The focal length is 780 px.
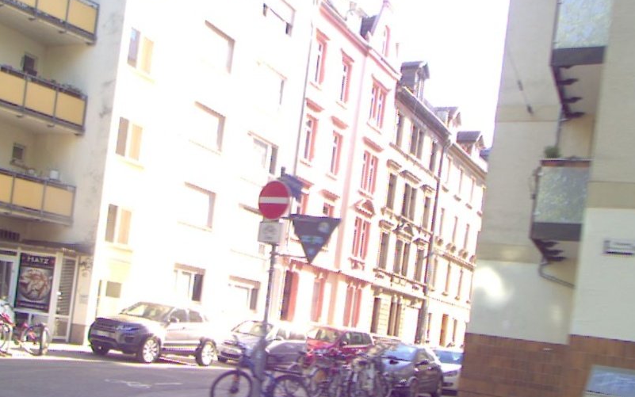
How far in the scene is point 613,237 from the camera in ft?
32.1

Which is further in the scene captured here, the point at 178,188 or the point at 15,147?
the point at 178,188

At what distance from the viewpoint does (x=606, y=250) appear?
385 inches

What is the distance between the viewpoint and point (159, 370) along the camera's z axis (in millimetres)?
18119

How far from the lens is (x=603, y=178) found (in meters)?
9.96

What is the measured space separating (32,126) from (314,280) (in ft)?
54.4

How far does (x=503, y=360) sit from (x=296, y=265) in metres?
19.5

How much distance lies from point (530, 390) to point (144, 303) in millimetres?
11104

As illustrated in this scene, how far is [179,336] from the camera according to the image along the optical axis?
836 inches

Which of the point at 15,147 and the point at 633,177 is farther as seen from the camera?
the point at 15,147

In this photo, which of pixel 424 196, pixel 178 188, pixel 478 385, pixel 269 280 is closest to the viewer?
pixel 478 385

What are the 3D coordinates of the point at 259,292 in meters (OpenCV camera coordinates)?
(-2.42, 3.74, 32.30)

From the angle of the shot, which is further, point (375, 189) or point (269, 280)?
point (375, 189)

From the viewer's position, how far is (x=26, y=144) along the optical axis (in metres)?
24.6

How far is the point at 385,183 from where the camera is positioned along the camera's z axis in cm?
4361

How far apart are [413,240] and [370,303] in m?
6.85

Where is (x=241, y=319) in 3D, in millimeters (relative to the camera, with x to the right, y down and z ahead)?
(-3038, 4640, 30817)

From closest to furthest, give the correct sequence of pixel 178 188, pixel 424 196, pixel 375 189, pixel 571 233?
pixel 571 233
pixel 178 188
pixel 375 189
pixel 424 196

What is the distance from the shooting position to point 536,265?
52.6 feet

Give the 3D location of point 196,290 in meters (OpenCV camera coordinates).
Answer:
(-4.46, 3.23, 28.30)

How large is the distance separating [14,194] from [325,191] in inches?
681

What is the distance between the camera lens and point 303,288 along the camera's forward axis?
3553 cm

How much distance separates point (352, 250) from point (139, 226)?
16574 mm
